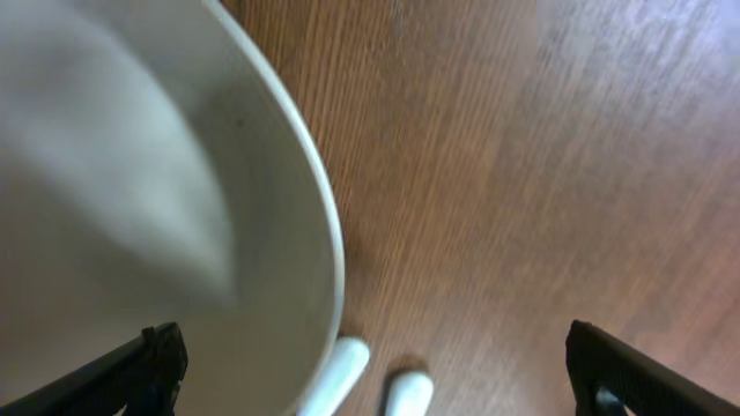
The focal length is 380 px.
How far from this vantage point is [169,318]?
0.165m

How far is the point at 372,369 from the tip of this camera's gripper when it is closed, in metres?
0.106

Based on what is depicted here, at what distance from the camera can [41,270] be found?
0.161 meters

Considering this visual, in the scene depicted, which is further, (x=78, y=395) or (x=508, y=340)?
(x=508, y=340)

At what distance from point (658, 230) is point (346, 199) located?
0.136 metres

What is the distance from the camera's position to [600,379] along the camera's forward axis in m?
0.080

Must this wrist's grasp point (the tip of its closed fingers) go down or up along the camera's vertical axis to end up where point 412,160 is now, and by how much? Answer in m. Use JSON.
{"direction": "up", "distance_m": 0.053}

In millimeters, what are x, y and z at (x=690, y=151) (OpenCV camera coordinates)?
(129, -22, 147)

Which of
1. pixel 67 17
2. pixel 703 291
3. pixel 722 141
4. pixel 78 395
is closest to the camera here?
pixel 78 395

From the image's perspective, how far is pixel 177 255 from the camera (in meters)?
0.159

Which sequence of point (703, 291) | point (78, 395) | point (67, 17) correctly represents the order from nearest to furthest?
1. point (78, 395)
2. point (67, 17)
3. point (703, 291)

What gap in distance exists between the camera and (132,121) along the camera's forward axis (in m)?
0.137

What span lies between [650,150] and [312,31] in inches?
5.39

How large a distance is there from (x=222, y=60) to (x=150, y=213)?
0.069 meters

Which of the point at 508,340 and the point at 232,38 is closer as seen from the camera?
the point at 232,38

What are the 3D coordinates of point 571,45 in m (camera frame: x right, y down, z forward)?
(0.072, -0.056, 0.130)

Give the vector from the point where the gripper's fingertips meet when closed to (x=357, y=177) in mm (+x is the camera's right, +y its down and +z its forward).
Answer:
(-3, -46, 53)

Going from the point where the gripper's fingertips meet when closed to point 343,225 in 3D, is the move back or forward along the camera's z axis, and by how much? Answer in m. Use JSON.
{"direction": "forward", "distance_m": 0.062}

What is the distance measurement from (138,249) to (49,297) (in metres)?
0.050

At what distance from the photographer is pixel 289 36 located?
4.99 inches

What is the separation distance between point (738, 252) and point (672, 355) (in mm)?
63

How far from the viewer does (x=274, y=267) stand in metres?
0.151

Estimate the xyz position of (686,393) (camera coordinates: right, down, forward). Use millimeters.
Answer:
(53, 31, 61)

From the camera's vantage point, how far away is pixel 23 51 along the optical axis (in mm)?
126

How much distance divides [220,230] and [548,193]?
0.447 feet

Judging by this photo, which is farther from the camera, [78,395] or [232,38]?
[232,38]

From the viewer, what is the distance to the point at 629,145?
146mm
